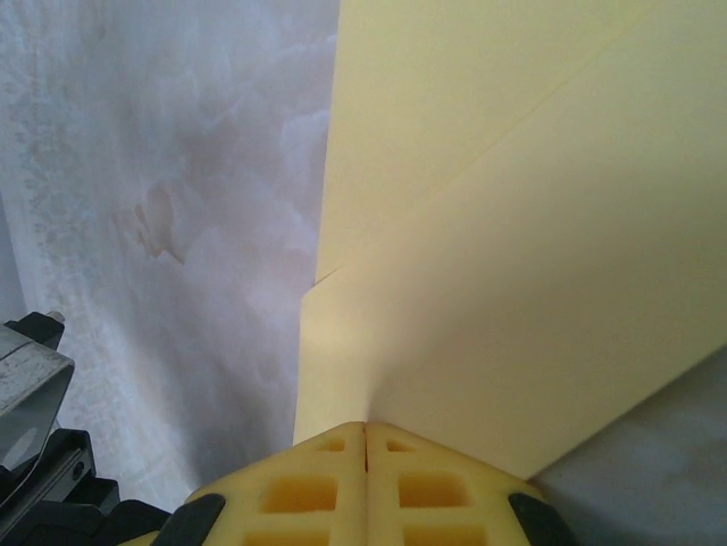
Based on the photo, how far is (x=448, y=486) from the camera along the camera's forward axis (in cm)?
7.1

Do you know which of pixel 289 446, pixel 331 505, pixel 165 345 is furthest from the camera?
pixel 165 345

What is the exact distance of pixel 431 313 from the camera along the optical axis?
0.248ft

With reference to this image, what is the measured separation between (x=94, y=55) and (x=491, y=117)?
0.186 m

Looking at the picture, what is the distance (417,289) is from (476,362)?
16 millimetres

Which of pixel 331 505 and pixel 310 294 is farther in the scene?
pixel 310 294

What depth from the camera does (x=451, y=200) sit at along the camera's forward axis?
0.068 meters

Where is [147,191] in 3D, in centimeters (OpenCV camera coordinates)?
(-8.0, -3.2, 16.5)

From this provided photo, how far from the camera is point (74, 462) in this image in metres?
0.150

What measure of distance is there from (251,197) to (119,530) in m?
0.101

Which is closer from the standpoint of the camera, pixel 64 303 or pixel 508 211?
pixel 508 211

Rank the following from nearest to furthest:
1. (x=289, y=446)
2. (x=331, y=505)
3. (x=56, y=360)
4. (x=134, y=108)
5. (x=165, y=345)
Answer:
(x=331, y=505) < (x=56, y=360) < (x=289, y=446) < (x=134, y=108) < (x=165, y=345)

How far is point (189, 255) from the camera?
147 mm

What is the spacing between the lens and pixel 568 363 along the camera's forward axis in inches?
2.35

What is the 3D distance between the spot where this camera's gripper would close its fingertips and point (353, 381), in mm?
14

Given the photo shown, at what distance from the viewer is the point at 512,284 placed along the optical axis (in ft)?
0.208

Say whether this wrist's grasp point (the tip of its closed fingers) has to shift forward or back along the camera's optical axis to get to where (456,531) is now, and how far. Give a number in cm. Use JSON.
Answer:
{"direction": "back", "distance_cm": 3.5}

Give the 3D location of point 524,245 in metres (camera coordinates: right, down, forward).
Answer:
(0.022, -0.004, 0.061)

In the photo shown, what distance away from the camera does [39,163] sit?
1.031 ft

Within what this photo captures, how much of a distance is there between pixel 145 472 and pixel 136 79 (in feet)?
0.701

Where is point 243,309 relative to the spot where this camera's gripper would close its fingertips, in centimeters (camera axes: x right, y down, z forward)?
(-3.4, -2.6, 3.2)

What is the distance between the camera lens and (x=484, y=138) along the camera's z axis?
0.062 metres

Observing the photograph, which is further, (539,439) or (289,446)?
(289,446)

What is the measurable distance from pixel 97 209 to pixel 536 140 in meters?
0.228

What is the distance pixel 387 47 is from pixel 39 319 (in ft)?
0.351

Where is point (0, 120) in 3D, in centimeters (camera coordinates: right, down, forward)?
(-33.5, -14.5, 40.8)

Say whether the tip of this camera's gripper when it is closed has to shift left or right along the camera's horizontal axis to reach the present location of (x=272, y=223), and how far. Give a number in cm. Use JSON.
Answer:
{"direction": "left", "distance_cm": 2.2}
